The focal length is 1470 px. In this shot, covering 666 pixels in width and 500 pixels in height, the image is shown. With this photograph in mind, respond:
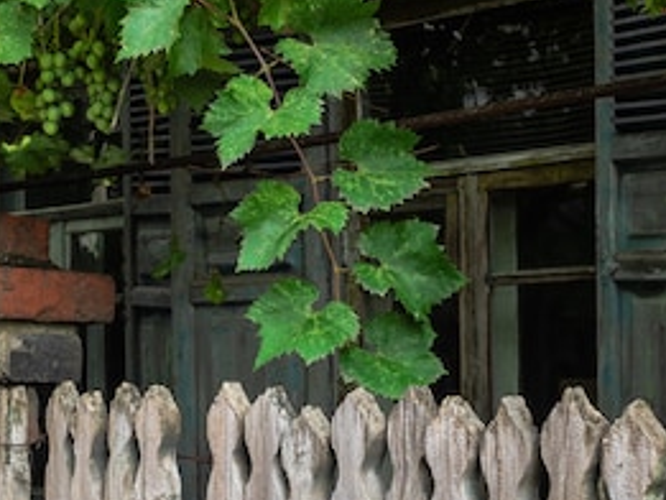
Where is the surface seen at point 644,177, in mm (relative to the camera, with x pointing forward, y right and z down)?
(4289, 899, -208)

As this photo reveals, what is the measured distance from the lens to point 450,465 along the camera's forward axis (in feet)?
5.84

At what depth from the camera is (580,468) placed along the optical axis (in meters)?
1.63

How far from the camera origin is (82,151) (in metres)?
2.65

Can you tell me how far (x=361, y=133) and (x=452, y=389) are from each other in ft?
9.54

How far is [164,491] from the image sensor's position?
2.19 metres

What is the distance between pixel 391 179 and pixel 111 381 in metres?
3.70

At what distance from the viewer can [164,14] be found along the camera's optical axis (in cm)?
207

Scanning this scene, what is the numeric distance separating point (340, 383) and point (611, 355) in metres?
0.96

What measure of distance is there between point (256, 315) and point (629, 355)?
236 cm

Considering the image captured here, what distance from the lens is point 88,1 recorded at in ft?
7.39

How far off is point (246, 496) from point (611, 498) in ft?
2.05

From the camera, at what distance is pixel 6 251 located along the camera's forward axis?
2.76 metres

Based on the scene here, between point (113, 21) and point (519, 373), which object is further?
point (519, 373)

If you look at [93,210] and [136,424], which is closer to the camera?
[136,424]

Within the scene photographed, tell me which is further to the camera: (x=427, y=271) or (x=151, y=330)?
(x=151, y=330)

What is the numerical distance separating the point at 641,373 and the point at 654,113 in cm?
75

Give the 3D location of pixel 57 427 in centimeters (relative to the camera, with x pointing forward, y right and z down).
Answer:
(241, -46, 29)

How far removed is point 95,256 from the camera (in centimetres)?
574

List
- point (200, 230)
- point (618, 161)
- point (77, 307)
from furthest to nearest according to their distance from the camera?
point (200, 230) > point (618, 161) > point (77, 307)

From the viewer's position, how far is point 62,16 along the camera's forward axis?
7.98ft

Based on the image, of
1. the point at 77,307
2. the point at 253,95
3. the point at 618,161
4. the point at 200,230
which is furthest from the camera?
the point at 200,230

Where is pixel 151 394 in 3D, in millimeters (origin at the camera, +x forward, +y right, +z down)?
(2229, -276, 220)
